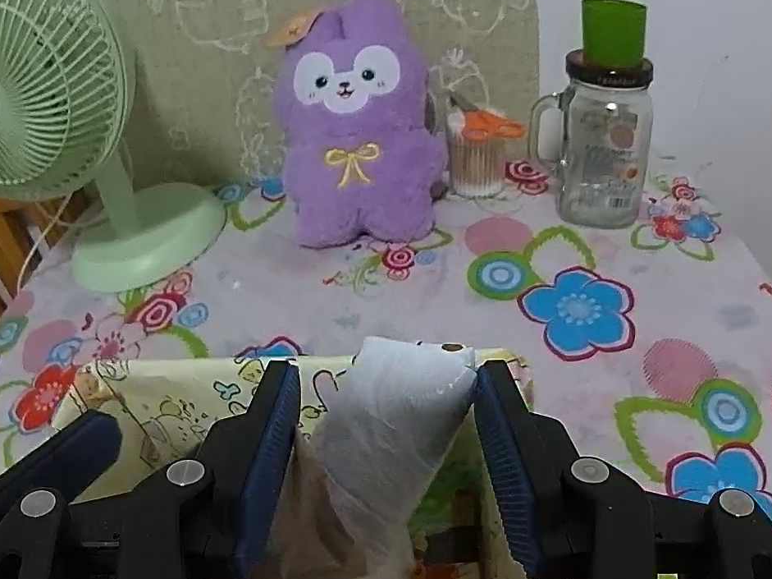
Question: Can you estimate how wide the purple plush bunny actually is? Round it.
Answer: 5 in.

